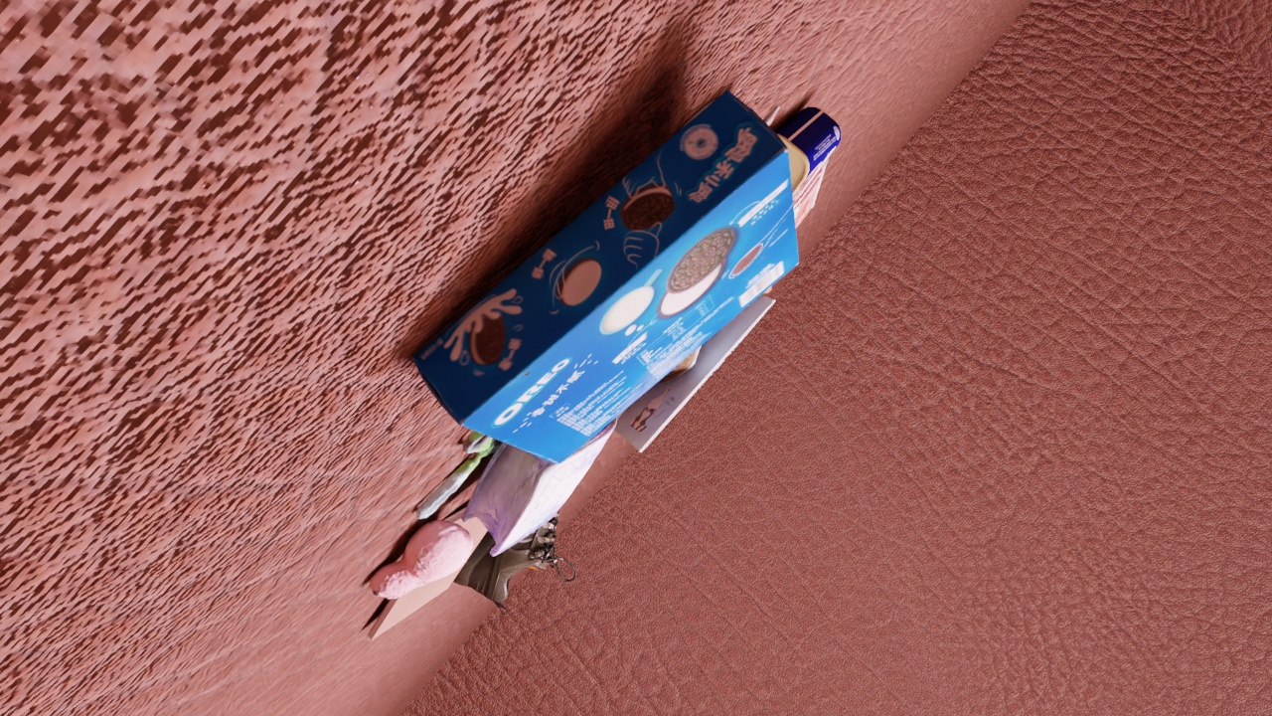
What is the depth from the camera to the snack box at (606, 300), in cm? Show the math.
Opposite edges: (455, 422), (783, 142)
Actual size parallel to the image plane ~ 27.8 cm
Size in pixels = sqrt((783 - 455)**2 + (422 - 142)**2) = 431 px
Focal length ~ 910 px
Depth = focal length * actual size / size in pixels = 910 * 27.8 / 431 = 58.7 cm
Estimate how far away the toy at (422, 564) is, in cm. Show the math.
Opposite edges: (369, 584), (473, 537)
Actual size parallel to the image plane ~ 11.2 cm
Size in pixels = sqrt((473 - 369)**2 + (584 - 537)**2) = 114 px
Depth = focal length * actual size / size in pixels = 910 * 11.2 / 114 = 89.4 cm
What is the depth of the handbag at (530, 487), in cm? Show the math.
Opposite edges: (613, 421), (491, 552)
Actual size parallel to the image plane ~ 18.0 cm
Size in pixels = sqrt((613 - 491)**2 + (552 - 421)**2) = 179 px
Depth = focal length * actual size / size in pixels = 910 * 18.0 / 179 = 91.5 cm
